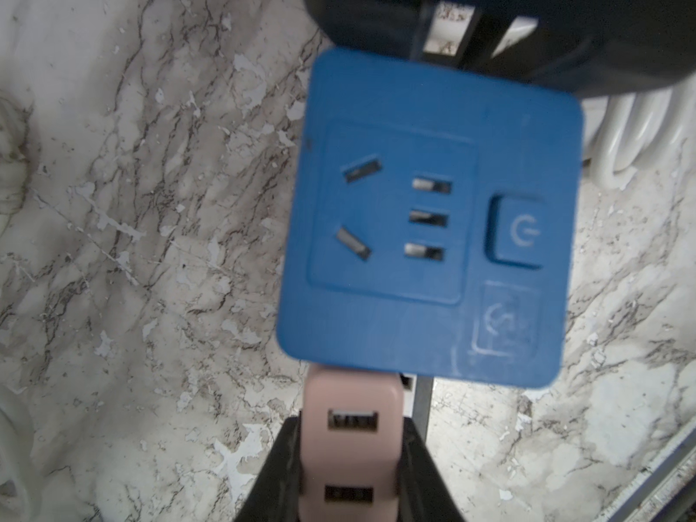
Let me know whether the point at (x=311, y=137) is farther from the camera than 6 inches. no
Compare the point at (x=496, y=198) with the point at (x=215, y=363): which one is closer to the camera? the point at (x=496, y=198)
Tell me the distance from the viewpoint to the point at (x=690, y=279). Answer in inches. about 6.2 inches
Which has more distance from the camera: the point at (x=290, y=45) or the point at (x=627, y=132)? the point at (x=290, y=45)
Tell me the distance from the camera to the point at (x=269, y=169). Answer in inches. about 6.2 inches
